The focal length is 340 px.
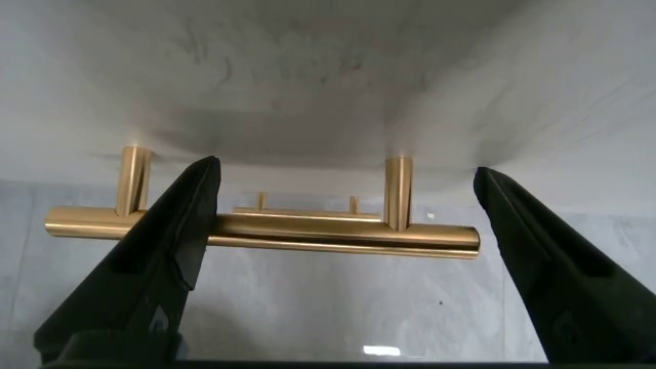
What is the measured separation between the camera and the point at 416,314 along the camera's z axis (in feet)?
1.672

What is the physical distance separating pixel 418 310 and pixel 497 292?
0.122 metres

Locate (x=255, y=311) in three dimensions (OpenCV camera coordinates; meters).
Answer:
(-0.110, 0.199, 0.519)

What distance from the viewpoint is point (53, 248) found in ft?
1.763

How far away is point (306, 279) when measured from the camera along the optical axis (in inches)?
20.49

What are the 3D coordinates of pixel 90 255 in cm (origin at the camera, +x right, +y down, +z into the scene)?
(-37.9, 11.7, 53.5)

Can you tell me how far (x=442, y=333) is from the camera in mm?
506

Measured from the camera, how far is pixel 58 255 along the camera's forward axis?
53.7cm

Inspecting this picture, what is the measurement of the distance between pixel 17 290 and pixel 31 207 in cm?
13.3

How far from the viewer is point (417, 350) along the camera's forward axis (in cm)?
50.5

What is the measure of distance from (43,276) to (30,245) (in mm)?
55

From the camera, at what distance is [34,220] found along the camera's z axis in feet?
1.777

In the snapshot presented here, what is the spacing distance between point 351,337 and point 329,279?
0.306 feet

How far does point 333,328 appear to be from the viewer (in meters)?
0.512

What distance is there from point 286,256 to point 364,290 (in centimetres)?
13.1

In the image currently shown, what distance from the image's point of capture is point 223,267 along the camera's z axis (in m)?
0.527

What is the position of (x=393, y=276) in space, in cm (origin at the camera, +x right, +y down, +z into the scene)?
(10.2, 14.4, 51.6)

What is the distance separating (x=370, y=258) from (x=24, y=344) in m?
0.560
